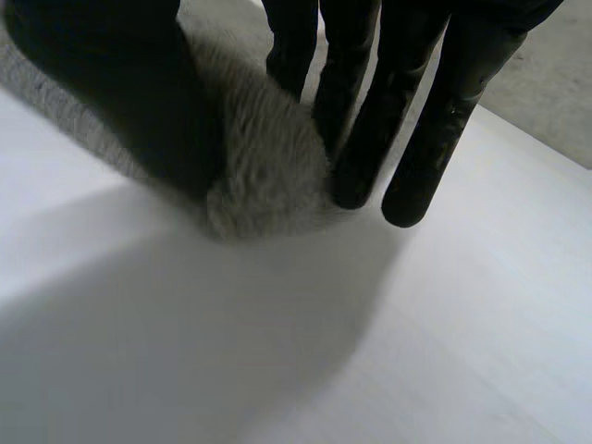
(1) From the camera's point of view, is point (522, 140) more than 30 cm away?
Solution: Yes.
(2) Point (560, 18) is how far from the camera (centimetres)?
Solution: Looking through the camera, point (560, 18) is about 48 cm away.
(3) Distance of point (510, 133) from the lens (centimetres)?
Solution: Point (510, 133) appears at a camera distance of 51 cm.
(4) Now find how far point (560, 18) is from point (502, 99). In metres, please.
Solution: Measured point to point, point (502, 99) and point (560, 18) are 0.11 m apart.
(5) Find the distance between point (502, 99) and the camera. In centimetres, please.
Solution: Relative to the camera, point (502, 99) sits at a depth of 54 cm.
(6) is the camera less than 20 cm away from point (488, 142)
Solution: No.
